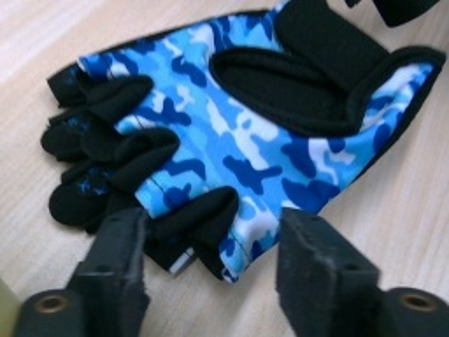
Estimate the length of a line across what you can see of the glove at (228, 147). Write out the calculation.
Actual size ≈ 13.9 cm
Opposite edges: (50, 198), (427, 92)
Size in pixels = √((427 − 50)² + (198 − 92)²) = 392 px
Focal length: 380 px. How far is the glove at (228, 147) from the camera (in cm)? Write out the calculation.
Distance = focal length × actual size / size in pixels = 380 × 13.9 / 392 = 13.5 cm
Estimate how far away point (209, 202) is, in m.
0.107
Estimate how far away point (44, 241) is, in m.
0.124
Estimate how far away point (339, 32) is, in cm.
14.9
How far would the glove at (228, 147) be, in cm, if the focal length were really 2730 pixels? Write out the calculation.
Distance = focal length × actual size / size in pixels = 2730 × 13.9 / 392 = 96.8 cm
